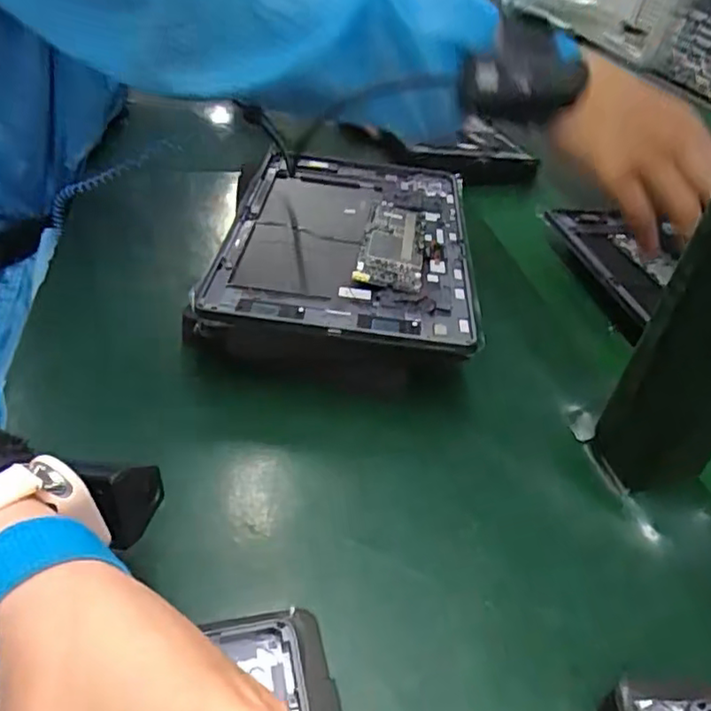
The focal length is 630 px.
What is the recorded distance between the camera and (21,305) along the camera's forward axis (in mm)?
627

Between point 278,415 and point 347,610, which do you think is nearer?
point 347,610

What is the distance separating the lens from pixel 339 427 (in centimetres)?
36.5

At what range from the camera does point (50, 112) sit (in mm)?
518

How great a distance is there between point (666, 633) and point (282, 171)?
1.369 ft

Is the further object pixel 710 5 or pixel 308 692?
pixel 710 5

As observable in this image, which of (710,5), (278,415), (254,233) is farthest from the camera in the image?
(710,5)

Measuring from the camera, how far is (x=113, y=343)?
17.57 inches

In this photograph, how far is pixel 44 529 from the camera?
188mm

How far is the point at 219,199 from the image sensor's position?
0.598 metres

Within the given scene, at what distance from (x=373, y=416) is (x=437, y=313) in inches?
2.99

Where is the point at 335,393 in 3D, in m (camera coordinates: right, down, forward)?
(-0.012, 0.023, 0.380)

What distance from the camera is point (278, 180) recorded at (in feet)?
1.697

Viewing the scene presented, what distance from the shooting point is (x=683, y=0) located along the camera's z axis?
1.107m

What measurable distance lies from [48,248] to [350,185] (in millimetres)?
307

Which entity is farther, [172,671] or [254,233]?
[254,233]

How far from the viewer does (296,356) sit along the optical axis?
0.371 meters

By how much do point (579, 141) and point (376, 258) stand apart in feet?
0.485

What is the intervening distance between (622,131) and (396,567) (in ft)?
0.949

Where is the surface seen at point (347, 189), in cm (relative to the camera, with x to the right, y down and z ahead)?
(-0.7, -13.8, 51.6)

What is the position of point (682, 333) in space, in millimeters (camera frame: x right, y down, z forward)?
(158, -11, 305)

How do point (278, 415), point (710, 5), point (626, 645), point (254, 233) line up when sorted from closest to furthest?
point (626, 645)
point (278, 415)
point (254, 233)
point (710, 5)

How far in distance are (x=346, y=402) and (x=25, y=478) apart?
20.3 cm
